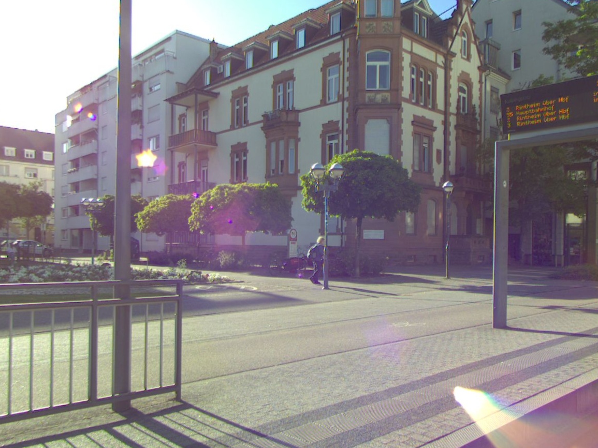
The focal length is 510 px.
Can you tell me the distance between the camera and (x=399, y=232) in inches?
1201

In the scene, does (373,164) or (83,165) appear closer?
(373,164)

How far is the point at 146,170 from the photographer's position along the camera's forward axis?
49.1 meters

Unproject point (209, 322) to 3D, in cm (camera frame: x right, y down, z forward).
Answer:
(-161, 170, 911)

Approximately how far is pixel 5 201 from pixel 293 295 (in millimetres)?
20989

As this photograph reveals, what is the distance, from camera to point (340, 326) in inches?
318

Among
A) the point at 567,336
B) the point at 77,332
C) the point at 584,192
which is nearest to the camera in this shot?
the point at 567,336

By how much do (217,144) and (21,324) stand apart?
32715mm

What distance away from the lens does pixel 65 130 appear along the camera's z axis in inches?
2570

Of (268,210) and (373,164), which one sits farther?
(268,210)

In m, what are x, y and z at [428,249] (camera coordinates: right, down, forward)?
(8.02, 1.54, 32.47)

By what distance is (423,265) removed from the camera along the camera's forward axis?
29072 mm

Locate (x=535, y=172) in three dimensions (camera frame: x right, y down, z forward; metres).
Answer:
(14.51, -3.01, 32.84)

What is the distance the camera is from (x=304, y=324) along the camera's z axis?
8560mm

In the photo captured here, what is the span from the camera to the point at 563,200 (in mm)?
33769

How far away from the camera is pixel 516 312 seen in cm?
970

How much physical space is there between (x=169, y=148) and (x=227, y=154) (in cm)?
561

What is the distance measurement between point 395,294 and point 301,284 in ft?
11.2

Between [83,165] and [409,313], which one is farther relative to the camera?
[83,165]

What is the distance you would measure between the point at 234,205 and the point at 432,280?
1164 centimetres

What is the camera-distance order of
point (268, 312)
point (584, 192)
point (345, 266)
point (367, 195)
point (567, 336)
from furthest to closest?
point (584, 192) → point (345, 266) → point (367, 195) → point (268, 312) → point (567, 336)

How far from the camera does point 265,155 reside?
36314mm

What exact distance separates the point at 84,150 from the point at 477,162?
43789mm
